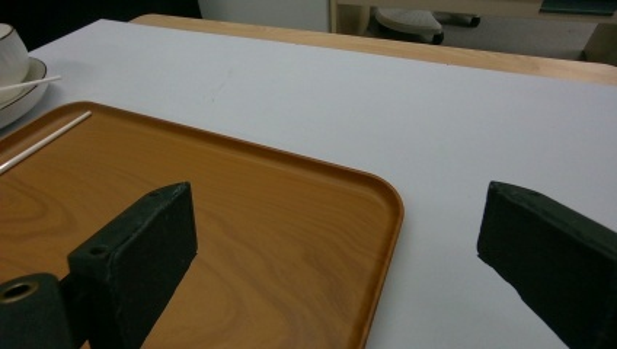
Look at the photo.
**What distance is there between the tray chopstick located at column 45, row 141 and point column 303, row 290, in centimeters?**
Straight line: 30.1 centimeters.

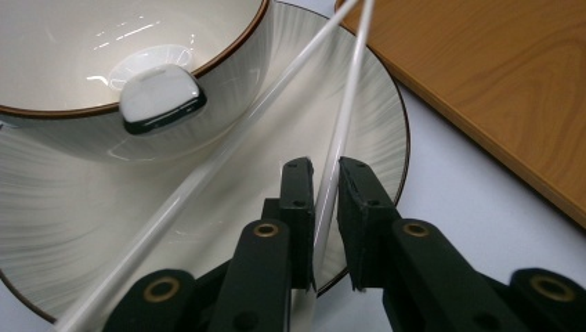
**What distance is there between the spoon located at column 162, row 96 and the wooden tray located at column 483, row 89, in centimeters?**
Straight line: 17.7 centimeters.

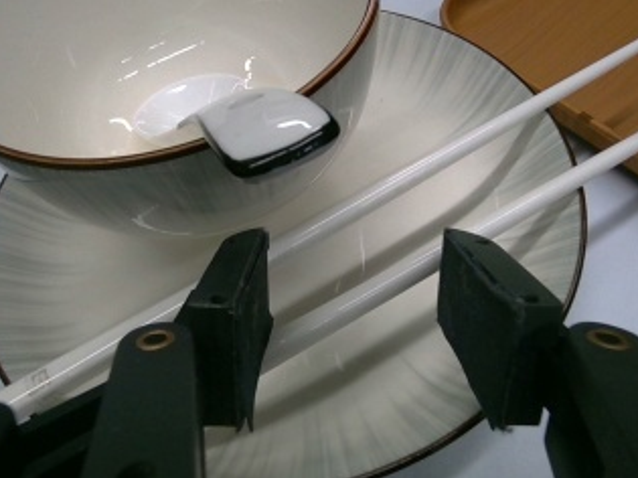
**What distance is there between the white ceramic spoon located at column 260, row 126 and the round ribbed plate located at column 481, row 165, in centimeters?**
Straight line: 10.9 centimeters.

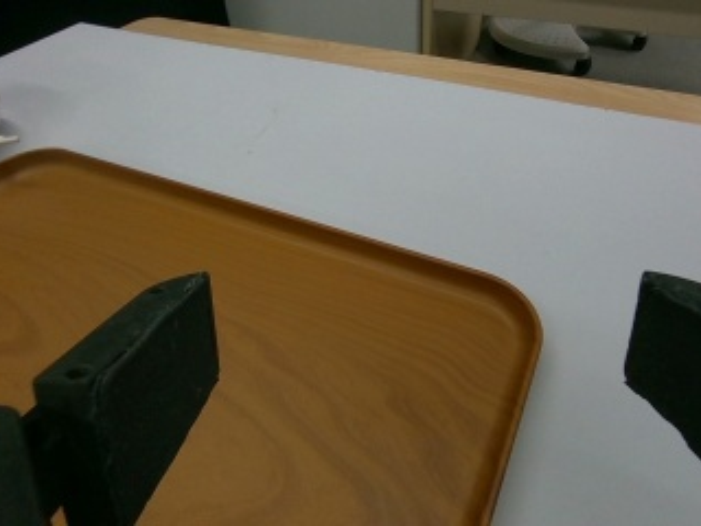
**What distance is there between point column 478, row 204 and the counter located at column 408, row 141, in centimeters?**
Straight line: 8.6 centimeters.

